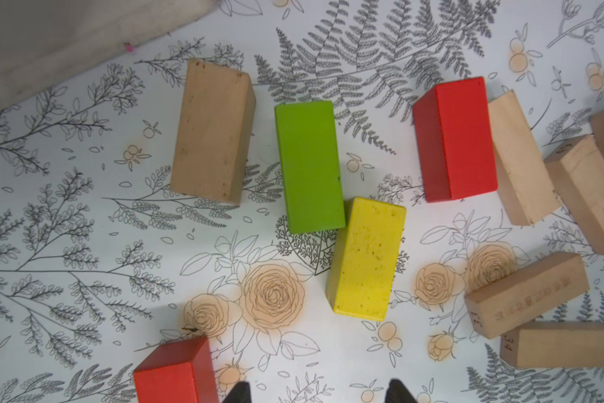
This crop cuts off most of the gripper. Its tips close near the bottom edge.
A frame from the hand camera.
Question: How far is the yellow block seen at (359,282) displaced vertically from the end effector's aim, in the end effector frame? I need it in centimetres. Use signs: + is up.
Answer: +0.4

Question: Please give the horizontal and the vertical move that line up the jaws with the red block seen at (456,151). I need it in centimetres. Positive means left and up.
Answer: [-7.7, +6.1]

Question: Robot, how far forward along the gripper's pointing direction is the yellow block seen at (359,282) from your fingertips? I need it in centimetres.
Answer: 5.7

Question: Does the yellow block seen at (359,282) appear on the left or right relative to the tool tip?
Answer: right

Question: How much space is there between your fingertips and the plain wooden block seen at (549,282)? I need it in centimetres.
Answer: 17.0

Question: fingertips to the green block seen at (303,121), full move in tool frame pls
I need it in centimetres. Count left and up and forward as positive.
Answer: [+0.5, +7.6, +8.4]

